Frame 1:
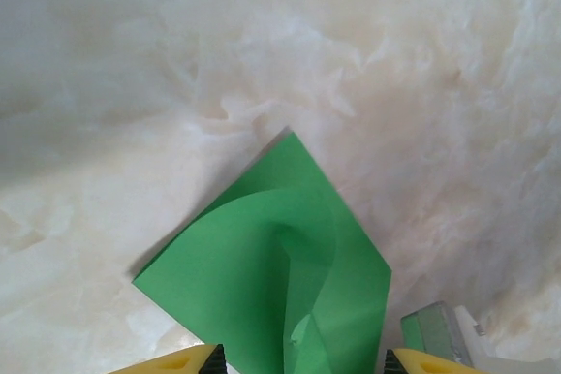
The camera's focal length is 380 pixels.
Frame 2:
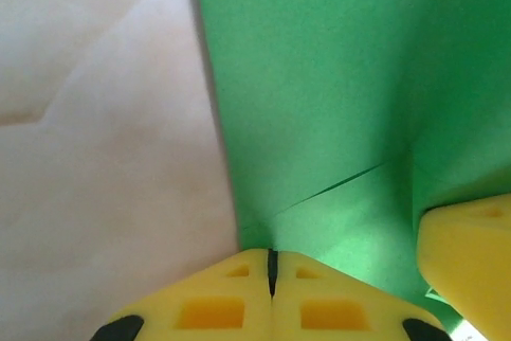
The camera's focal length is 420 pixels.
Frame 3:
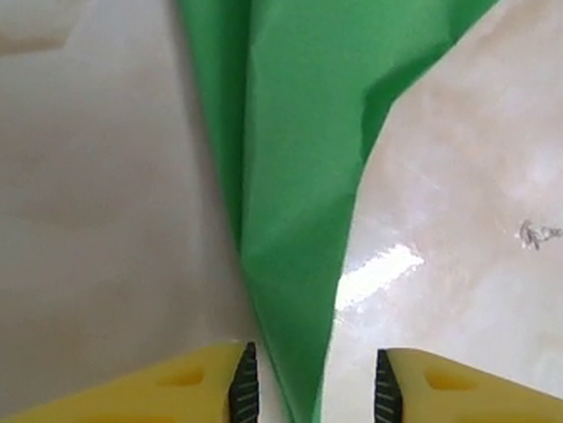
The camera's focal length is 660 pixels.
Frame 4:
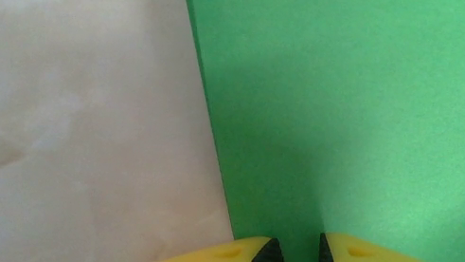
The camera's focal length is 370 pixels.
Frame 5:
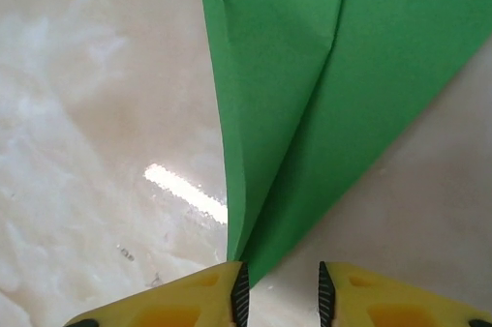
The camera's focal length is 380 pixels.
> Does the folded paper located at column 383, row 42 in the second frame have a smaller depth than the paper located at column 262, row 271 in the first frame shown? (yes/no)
Yes.
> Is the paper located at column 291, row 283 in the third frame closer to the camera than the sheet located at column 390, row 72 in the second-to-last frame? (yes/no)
No.
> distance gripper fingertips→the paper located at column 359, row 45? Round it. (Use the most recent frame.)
6cm.
